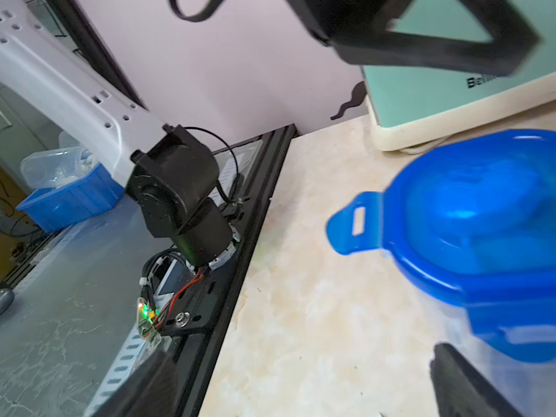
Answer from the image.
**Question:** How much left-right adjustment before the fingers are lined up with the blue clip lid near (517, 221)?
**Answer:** Right: 74 millimeters.

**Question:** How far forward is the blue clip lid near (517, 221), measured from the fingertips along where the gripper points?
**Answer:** 37 millimeters.

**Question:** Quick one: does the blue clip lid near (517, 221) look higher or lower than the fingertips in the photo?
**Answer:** Higher.

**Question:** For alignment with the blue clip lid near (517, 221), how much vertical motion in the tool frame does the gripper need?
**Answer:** Up: 22 millimeters.

